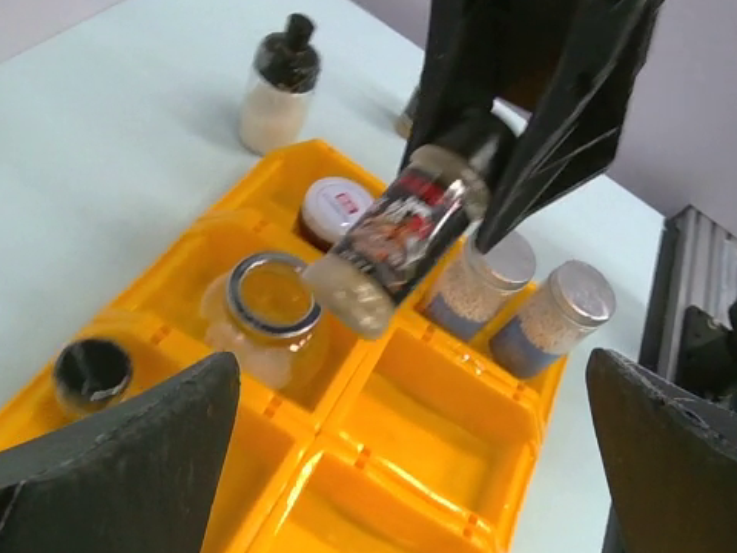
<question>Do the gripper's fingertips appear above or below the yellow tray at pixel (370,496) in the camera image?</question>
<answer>Above.</answer>
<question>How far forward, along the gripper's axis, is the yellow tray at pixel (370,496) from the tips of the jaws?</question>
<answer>Roughly 7.7 cm.</answer>
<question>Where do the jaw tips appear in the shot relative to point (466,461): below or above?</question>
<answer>Above.</answer>
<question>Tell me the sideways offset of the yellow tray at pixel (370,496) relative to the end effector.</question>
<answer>Left 3.1 cm.</answer>
